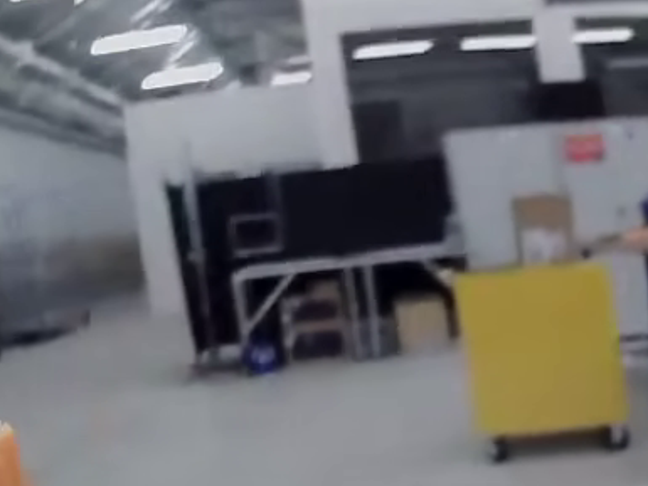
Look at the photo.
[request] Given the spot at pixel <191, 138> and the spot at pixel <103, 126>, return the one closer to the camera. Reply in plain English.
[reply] Going with the spot at pixel <191, 138>.
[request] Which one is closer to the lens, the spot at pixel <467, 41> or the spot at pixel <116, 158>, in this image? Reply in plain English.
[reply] The spot at pixel <467, 41> is the nearer one.
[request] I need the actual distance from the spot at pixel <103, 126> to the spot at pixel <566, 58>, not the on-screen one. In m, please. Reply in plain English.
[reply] ~4.95 m
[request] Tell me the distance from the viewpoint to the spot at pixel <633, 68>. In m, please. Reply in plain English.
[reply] It's about 7.21 m away.
